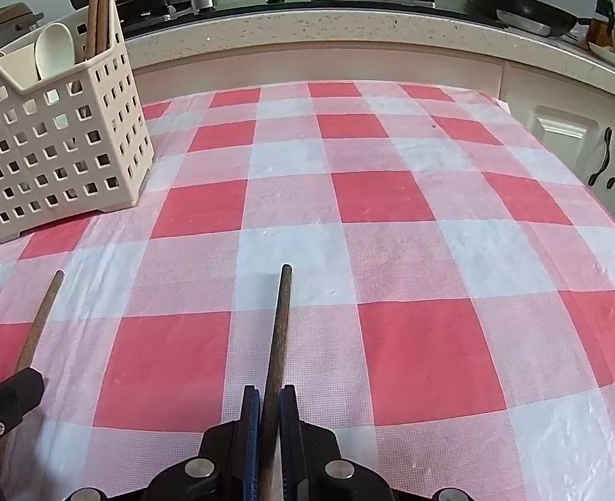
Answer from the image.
Out of the point at (146, 223) and the point at (529, 310), the one further from the camera is the point at (146, 223).
The point at (430, 88) sits 16.5 inches from the camera.
The point at (361, 364) sits 5.4 inches from the camera.
The point at (102, 437) has a depth from the camera of 4.5 inches.
In camera coordinates, the point at (19, 142) has a depth of 6.9 inches.
Judging by eye, the point at (195, 139) is 12.2 inches from the camera.
The direct distance between the point at (430, 88) and the point at (146, 223) works out to 15.0 inches.
